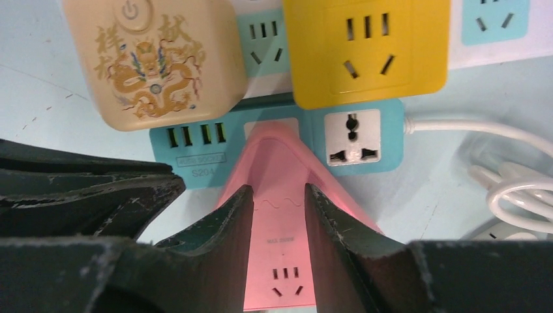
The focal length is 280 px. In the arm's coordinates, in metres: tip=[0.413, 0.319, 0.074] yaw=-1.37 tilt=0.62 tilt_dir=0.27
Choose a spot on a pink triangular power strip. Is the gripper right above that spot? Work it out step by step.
Pink triangular power strip: pixel (279, 165)
Going straight down, the gripper lands at: (278, 186)
Gap right in the picture ≈ 0.001 m
Gap up in the picture ≈ 0.011 m
Picture right, in the arm's axes = (cos(yaw), sin(yaw)) = (cos(-1.37), sin(-1.37)) = (0.199, -0.980)
Picture up, in the arm's axes = (-sin(yaw), cos(yaw)) = (0.980, 0.199)
Move = gap right × picture right + gap up × picture up = 0.001 × (0.199, -0.980) + 0.011 × (0.980, 0.199) = (0.011, 0.001) m
Target = tip + move = (0.413, 0.319) + (0.011, 0.001) = (0.424, 0.320) m
Distance to move = √(0.011² + 0.001²) = 0.011 m
Lined up (within 0.02 m)? 0.011 < 0.02, so yes
